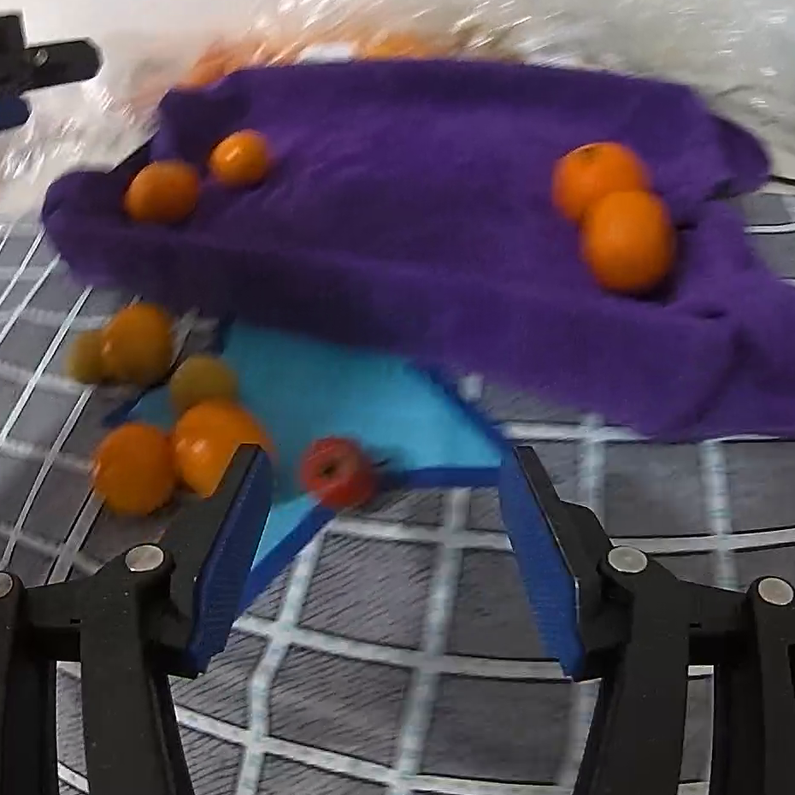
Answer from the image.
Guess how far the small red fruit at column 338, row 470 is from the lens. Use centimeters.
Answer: Approximately 15.1 centimeters.
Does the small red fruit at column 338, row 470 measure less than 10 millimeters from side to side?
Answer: No.
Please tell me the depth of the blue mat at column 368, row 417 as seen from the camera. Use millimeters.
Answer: Approximately 182 millimeters.
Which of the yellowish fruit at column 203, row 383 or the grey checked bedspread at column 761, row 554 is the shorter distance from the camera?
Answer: The grey checked bedspread.
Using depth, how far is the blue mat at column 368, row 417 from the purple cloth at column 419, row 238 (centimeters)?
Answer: Approximately 9.4 centimeters.
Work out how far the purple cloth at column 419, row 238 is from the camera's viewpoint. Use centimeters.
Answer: Approximately 23.9 centimeters.
